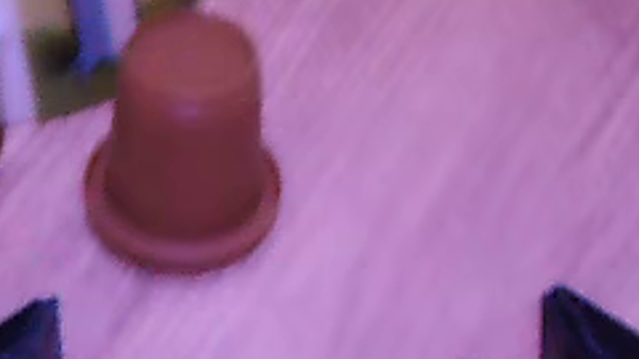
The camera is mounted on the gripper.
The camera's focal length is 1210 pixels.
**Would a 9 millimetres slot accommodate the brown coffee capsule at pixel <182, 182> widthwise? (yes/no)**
No

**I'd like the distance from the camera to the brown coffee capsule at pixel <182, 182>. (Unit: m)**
0.166 metres

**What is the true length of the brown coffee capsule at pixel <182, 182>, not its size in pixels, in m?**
0.037 metres

